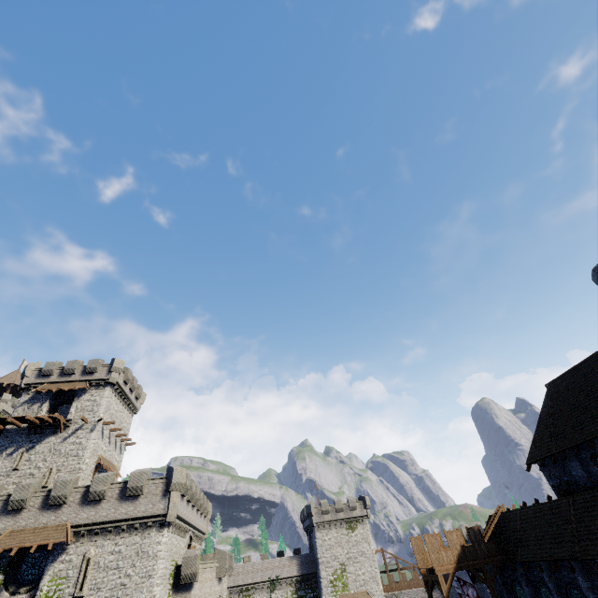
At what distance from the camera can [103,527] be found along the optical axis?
24469 millimetres

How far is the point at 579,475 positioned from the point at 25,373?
56999 millimetres

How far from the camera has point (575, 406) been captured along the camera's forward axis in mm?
23531

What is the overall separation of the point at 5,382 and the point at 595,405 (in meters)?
98.2

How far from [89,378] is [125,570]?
74.1ft

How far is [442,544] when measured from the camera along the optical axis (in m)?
27.1

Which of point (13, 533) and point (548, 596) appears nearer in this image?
point (548, 596)

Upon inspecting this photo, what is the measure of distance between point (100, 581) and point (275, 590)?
1502 inches

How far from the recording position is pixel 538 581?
73.7ft

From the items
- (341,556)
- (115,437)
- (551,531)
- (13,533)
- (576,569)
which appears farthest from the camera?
(341,556)

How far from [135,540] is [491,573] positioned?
28651 millimetres

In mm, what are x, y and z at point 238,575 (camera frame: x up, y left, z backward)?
(-45104, 9845, -48844)

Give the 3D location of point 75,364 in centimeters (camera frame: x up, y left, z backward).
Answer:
(-848, 2879, -3847)

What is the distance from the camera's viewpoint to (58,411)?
132 feet

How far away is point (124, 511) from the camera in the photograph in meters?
25.2

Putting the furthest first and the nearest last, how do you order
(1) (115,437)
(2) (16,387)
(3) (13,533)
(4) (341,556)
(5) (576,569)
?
(2) (16,387), (4) (341,556), (1) (115,437), (3) (13,533), (5) (576,569)

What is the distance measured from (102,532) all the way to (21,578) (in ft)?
19.1

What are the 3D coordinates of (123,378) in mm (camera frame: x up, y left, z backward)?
(-10888, 23877, -40750)

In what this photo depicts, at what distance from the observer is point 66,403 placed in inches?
1468

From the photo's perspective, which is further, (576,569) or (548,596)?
(548,596)

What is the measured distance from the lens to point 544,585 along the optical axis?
22.1 meters

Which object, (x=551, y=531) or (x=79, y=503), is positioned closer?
(x=551, y=531)

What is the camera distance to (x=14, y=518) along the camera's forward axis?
24281mm
